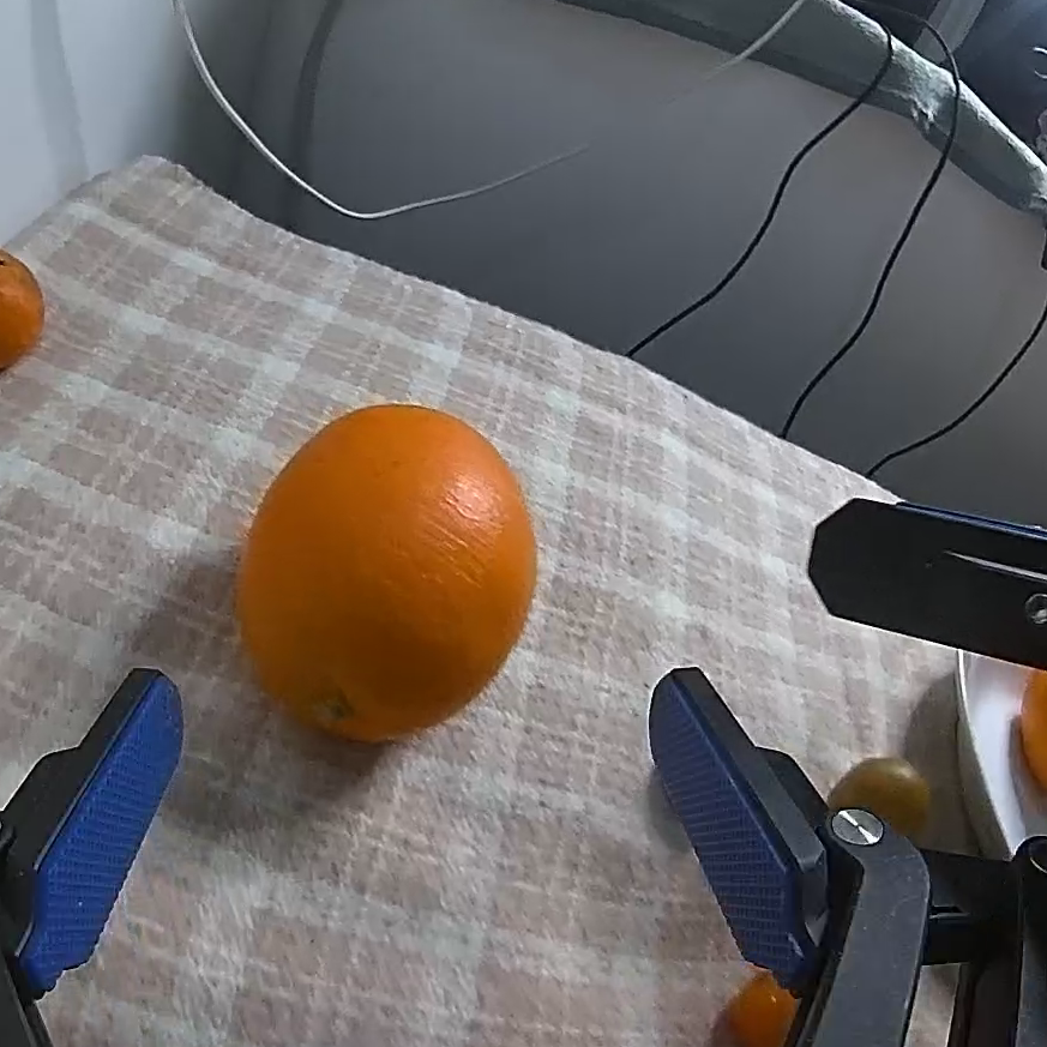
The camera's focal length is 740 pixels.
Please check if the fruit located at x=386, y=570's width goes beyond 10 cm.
no

